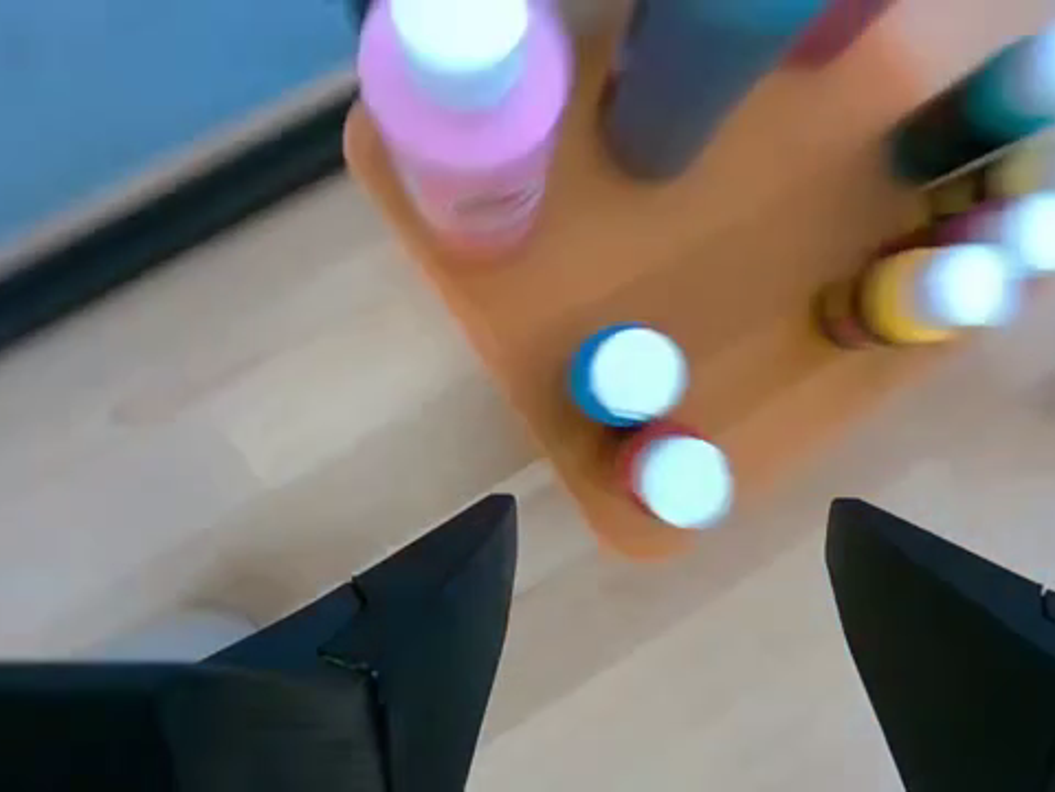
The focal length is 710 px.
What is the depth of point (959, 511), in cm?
33.4
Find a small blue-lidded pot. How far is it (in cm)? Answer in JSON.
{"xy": [629, 375], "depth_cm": 20.9}
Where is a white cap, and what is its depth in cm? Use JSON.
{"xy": [489, 56], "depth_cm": 14.3}
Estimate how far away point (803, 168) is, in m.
0.322
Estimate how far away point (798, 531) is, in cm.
32.4
